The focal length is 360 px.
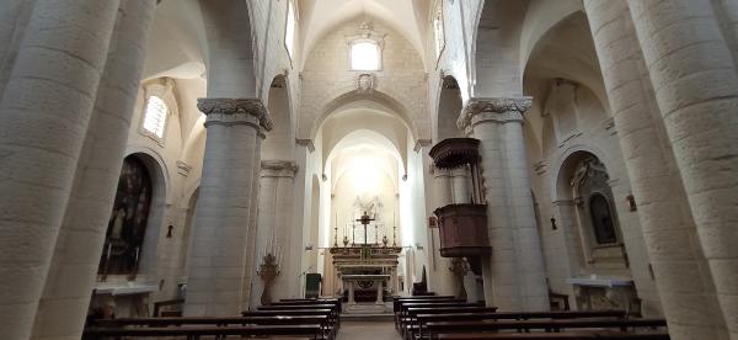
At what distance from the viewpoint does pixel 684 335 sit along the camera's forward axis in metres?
2.27

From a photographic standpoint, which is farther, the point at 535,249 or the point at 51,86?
the point at 535,249

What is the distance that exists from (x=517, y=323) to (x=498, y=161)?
355 cm

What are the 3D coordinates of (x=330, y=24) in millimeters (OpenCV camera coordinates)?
(-1523, -5729, 14242)

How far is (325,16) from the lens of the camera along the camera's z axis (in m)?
13.8

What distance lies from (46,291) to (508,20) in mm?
8085

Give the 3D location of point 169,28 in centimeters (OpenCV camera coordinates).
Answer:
(-485, -342, 879)

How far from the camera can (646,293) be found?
310 inches

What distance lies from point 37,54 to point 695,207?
156 inches

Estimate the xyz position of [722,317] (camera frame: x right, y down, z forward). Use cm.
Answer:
(209, 87, 214)

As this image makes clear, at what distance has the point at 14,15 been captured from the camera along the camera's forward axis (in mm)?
2240

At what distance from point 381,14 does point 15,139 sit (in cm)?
1403

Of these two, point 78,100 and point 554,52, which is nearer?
point 78,100

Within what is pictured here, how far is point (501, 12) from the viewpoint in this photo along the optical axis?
7.33 meters

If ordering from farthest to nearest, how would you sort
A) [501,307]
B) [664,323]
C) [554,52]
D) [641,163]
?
[554,52] > [501,307] > [664,323] > [641,163]

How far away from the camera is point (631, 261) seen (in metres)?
8.48

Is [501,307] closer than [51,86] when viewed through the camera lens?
No

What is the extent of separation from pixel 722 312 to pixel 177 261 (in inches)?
532

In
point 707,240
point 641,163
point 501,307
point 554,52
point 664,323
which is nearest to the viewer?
point 707,240

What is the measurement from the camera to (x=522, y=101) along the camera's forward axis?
7.28 meters

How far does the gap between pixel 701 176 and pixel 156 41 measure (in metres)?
10.6

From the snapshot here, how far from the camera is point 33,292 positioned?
1.91 m

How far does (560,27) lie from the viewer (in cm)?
813
